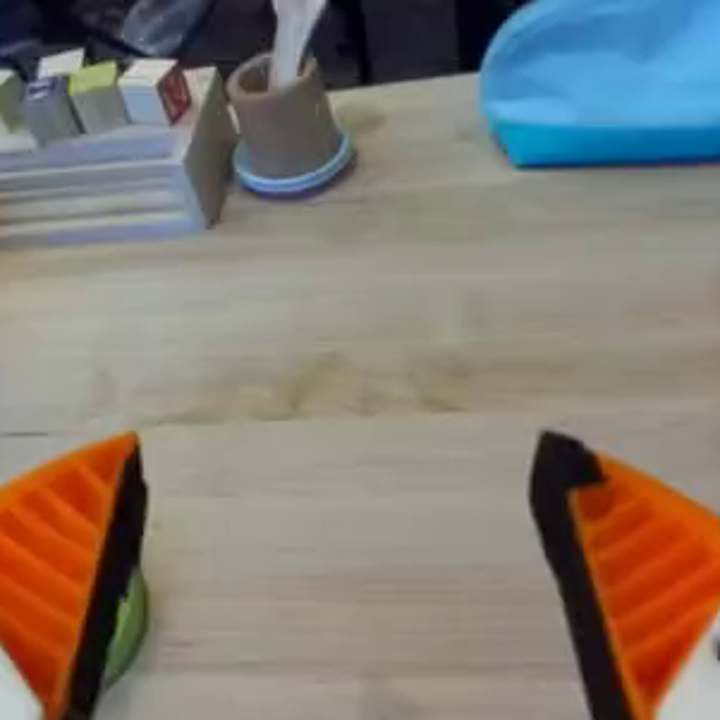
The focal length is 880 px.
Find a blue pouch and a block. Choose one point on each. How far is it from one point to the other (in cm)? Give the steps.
Blue pouch: pixel (620, 80), depth ≈ 49.7 cm
Block: pixel (154, 84), depth ≈ 52.9 cm
Gap across the image ≈ 27.2 cm
Depth gap = 52.9 - 49.7 = 3.2 cm
Distance = √(gap across the image² + depth gap²) = √(27.2² + 3.2²) = 27.4 cm
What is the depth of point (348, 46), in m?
2.48
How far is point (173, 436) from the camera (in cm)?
45.3
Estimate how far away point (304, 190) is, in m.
0.56
